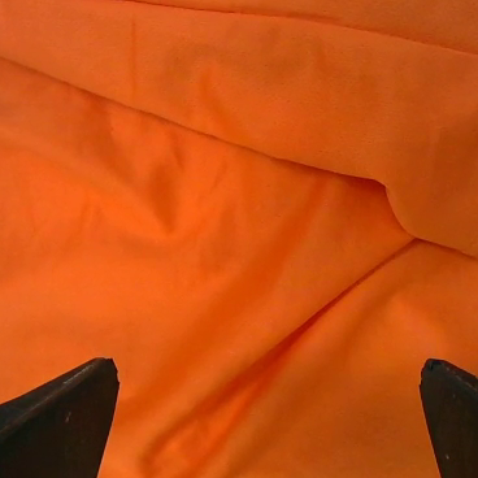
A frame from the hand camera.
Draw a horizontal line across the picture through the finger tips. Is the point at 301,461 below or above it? Below.
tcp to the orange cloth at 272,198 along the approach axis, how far Approx. 9.1 centimetres.
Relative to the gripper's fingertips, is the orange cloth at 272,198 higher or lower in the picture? Higher.
